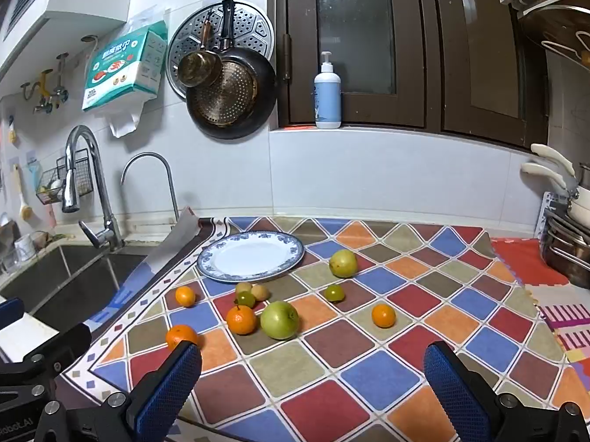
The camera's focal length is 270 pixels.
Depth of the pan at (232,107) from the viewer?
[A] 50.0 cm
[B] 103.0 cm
[A] 50.0 cm
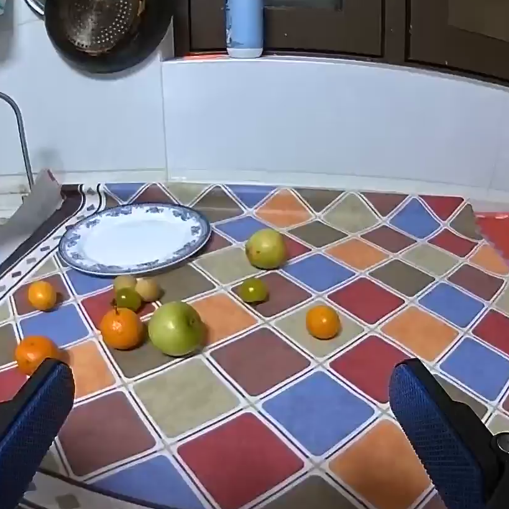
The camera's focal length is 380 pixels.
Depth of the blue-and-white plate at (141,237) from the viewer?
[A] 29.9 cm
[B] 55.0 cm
[B] 55.0 cm
